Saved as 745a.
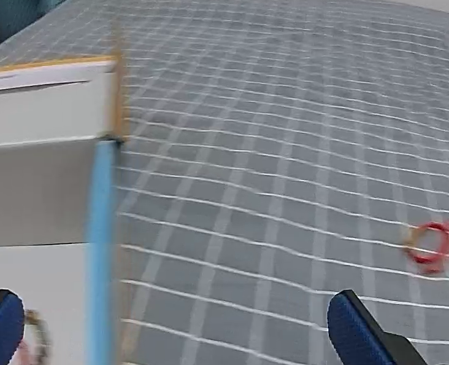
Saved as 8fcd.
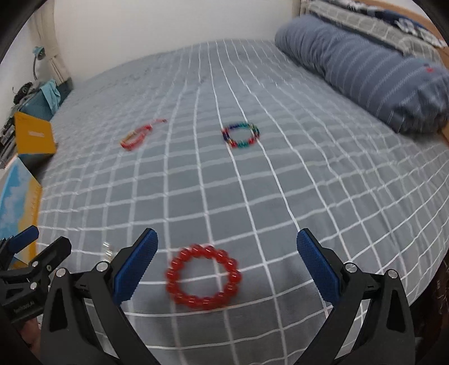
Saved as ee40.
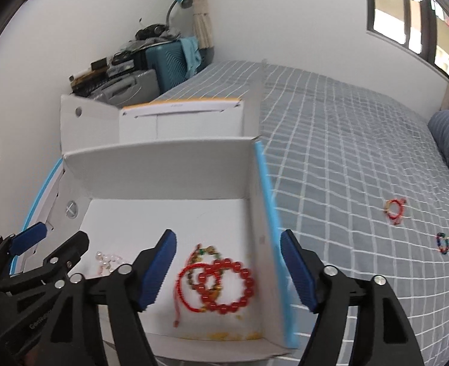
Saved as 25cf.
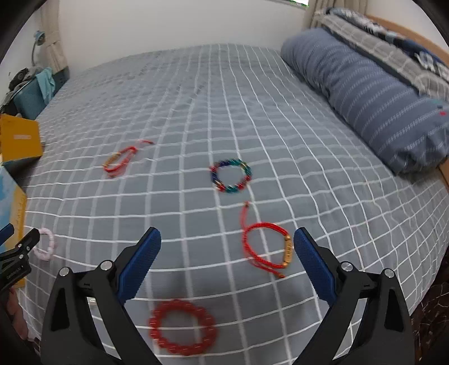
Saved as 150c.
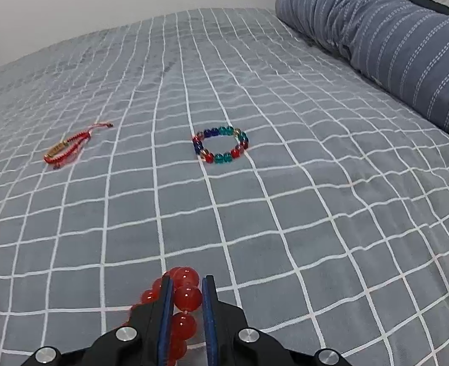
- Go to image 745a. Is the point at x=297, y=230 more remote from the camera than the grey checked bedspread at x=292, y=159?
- no
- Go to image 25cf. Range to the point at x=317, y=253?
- 8.0 cm
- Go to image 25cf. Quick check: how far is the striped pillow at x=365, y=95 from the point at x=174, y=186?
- 49.7 cm
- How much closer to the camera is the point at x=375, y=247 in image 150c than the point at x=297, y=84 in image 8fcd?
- 27.3 cm
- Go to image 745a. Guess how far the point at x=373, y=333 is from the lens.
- 8.7 cm
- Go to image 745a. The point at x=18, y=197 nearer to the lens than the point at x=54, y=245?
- yes
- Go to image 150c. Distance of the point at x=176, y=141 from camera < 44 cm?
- yes
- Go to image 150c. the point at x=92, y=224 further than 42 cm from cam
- no
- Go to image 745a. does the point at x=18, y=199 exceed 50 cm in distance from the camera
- no
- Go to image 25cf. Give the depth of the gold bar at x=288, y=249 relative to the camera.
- 19.7 cm
